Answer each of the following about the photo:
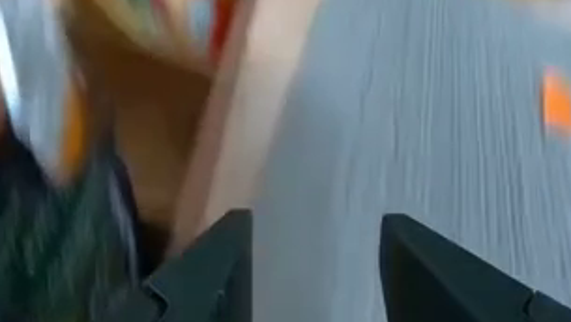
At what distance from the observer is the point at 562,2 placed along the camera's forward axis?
0.547m

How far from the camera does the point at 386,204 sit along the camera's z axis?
0.298 m

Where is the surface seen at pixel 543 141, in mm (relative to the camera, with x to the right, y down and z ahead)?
(163, -13, 385)

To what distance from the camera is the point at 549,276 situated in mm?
306

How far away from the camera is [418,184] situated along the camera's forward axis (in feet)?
1.040

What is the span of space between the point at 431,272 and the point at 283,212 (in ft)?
0.626

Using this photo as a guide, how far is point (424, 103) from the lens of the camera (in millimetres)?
365

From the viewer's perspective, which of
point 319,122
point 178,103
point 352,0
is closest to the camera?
point 178,103

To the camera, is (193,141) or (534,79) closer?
(193,141)

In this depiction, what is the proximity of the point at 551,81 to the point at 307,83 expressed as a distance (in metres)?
0.208

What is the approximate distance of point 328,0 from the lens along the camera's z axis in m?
0.406

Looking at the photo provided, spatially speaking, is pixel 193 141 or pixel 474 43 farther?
pixel 474 43

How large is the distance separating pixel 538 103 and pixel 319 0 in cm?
16.5

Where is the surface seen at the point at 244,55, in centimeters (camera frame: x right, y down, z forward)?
(-2.3, -5.9, 33.5)

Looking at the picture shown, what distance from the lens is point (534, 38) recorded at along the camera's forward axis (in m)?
0.479

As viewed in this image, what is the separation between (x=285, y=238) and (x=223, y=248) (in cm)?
17.8

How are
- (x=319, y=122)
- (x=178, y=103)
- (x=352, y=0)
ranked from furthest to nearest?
(x=352, y=0)
(x=319, y=122)
(x=178, y=103)

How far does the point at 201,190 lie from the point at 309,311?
0.222 feet

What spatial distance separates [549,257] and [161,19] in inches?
8.90

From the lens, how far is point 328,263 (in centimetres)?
26.3

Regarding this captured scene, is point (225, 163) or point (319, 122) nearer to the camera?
point (225, 163)

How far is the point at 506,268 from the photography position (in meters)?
0.299

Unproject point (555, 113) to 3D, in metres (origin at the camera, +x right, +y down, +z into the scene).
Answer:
(0.182, -0.033, 0.412)
